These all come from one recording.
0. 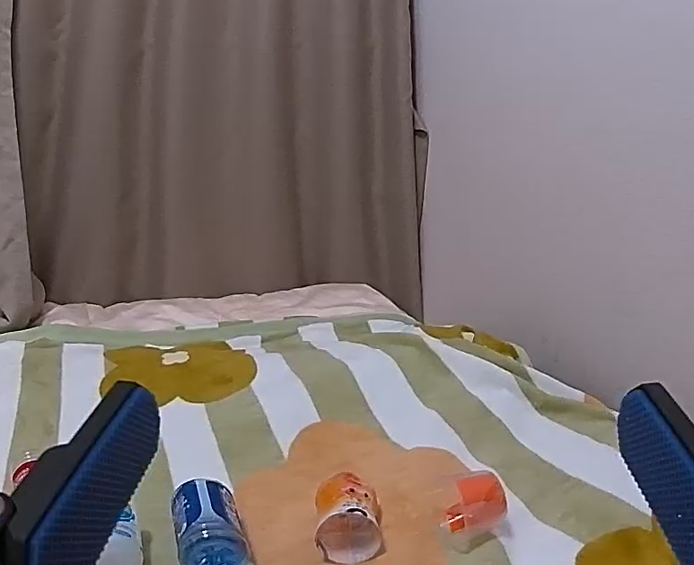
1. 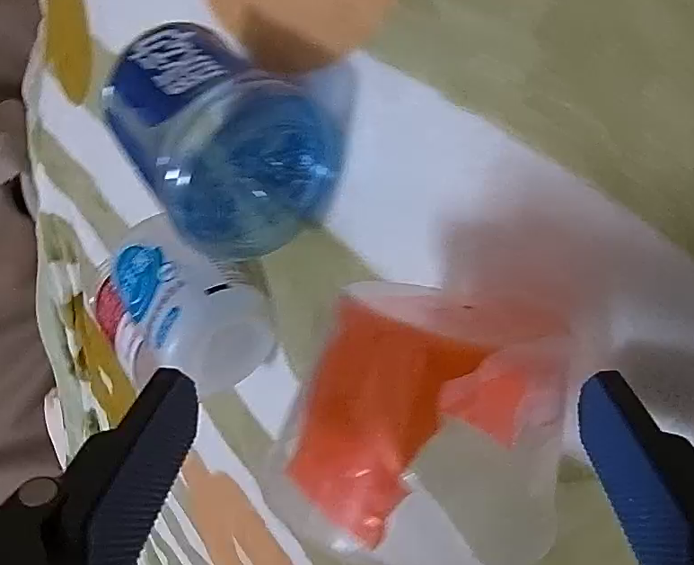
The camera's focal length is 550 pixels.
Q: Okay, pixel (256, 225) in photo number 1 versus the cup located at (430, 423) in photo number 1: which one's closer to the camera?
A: the cup located at (430, 423) in photo number 1
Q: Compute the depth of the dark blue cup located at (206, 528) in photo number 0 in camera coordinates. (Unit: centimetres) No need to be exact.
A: approx. 45 cm
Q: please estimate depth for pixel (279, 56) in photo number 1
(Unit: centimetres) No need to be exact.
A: approx. 20 cm
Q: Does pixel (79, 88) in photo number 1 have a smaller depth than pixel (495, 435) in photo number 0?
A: yes
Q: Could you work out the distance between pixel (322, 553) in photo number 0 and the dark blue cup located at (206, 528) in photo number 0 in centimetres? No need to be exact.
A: approx. 11 cm
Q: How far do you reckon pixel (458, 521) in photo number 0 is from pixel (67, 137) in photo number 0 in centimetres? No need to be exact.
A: approx. 110 cm
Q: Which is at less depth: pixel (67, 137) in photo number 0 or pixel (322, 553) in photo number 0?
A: pixel (322, 553) in photo number 0
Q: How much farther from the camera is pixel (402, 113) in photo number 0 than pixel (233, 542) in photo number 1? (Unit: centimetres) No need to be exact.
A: 87 cm
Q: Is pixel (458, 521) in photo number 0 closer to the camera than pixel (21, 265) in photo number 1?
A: yes
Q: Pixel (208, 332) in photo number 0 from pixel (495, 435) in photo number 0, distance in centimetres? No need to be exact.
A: approx. 59 cm
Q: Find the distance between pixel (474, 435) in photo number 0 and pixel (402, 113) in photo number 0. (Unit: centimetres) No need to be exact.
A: approx. 89 cm
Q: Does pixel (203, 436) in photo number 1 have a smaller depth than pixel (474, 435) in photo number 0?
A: yes
